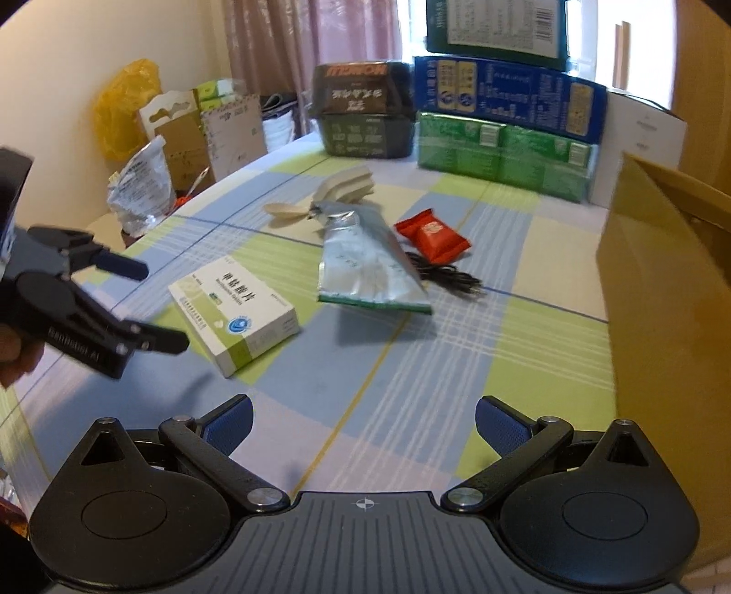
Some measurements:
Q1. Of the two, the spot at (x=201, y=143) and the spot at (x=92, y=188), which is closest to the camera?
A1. spot at (x=201, y=143)

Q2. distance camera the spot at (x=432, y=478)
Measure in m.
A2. 0.174

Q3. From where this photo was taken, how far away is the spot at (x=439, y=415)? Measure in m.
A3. 0.205

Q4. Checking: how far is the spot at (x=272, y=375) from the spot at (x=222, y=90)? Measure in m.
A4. 1.427

